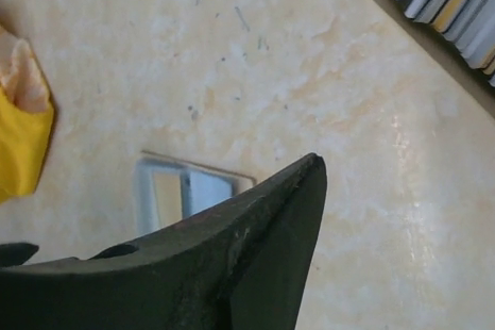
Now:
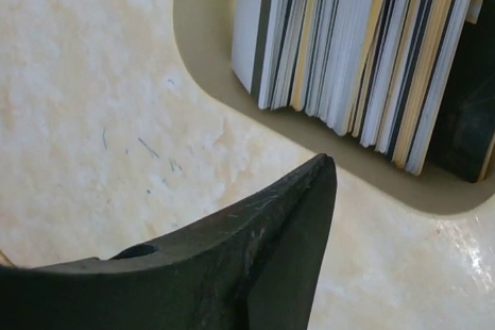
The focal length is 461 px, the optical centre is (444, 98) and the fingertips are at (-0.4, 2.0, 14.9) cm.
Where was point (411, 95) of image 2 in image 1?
out of view
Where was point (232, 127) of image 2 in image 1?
[340, 27]
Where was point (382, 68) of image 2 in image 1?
out of view
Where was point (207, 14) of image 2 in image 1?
out of view
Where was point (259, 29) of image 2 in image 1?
out of view
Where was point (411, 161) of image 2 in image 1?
out of view
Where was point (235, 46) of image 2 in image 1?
out of view
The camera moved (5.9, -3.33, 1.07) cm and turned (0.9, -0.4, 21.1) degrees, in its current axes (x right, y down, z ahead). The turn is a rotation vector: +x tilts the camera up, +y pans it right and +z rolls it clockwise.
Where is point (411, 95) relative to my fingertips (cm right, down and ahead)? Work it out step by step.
Match in image 1: out of view, so can't triangulate
Estimated depth: about 19.7 cm
Right of the camera = (x - centre x) * depth / focal length = (411 - 444) * 19.7 / 461 = -1.4 cm
Down from the camera = (y - centre y) * depth / focal length = (95 - 98) * 19.7 / 461 = -0.1 cm
Offset = (right, down, depth) - fingertips = (-1.4, -0.1, 19.7) - (-0.4, 2.0, 14.9) = (-1.0, -2.1, 4.8) cm
Between the fingers? no
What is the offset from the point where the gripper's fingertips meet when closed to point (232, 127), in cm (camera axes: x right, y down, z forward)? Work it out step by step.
Match in image 1: (340, 27)
Lens distortion: small
Corrected for the turn = (340, 27) rotated by (-0.9, 0.4, -21.1) degrees = (326, 76)
Shift in x = 326 - 232 = 94 px
Pixels from centre = 326 - 444 = -118 px
Depth = (focal length * move right - pixels from centre * move ahead) / shift = (461 * 5.9 - (-118) * 1.07) / 94 = (2719.9 - (-126.26)) / 94 = 2846.16 / 94 = 30.3 cm
Right of the camera: about -14.1 cm
Down from the camera: about 1.9 cm
Offset = (right, down, depth) - fingertips = (-14.1, 1.9, 30.3) - (-0.4, 2.0, 14.9) = (-13.7, -0.1, 15.4) cm
Between the fingers? no
